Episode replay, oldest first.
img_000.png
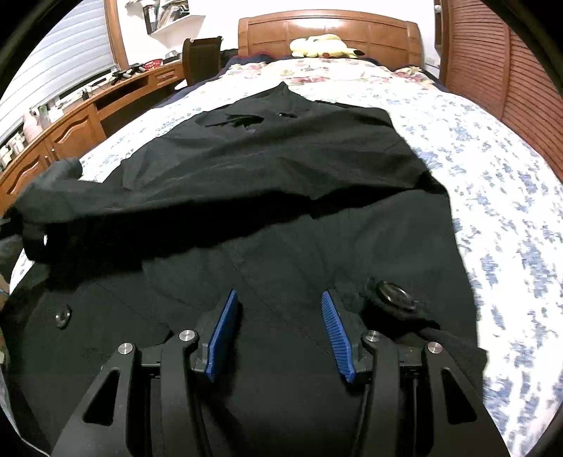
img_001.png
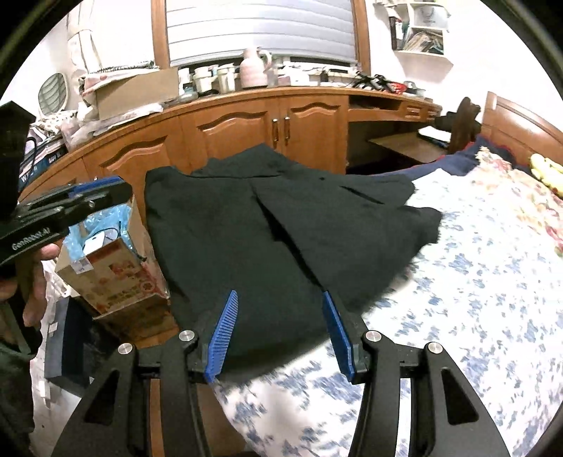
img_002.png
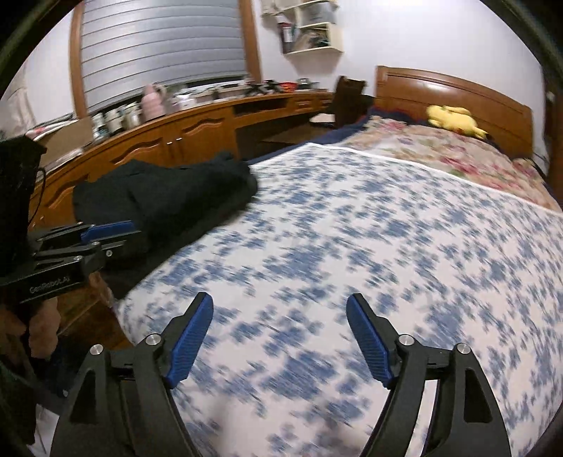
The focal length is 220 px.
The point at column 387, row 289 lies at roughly 19.5 cm from the camera.
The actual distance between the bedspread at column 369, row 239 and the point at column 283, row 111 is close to 137.3 cm.
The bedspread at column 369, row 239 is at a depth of 25.9 cm.
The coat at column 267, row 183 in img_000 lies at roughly 17.0 cm from the camera.
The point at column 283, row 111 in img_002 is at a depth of 130.6 cm.
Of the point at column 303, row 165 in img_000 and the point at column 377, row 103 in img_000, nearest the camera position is the point at column 303, row 165 in img_000.
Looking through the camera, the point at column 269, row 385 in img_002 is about 13.1 cm away.
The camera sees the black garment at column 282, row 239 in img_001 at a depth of 21.8 cm.
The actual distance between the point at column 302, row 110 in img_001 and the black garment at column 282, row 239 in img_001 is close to 80.2 cm.
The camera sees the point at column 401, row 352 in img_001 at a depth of 6.8 cm.
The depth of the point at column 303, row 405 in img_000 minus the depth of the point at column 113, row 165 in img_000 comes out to -22.3 cm.
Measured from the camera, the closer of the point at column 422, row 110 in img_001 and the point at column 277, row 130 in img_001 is the point at column 277, row 130 in img_001.
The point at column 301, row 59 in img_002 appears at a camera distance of 158.7 cm.
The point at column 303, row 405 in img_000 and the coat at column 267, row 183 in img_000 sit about 15.5 cm from each other.
